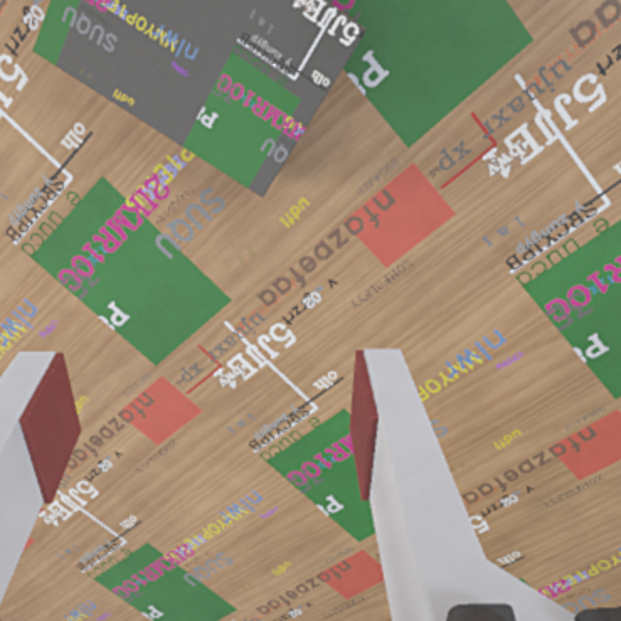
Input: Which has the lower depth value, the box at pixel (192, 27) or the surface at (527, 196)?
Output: The box at pixel (192, 27)
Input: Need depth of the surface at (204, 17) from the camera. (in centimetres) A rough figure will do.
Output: 30 centimetres
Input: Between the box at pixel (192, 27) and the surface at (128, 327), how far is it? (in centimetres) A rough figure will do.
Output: 21 centimetres
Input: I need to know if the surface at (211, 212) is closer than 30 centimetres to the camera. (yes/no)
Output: No
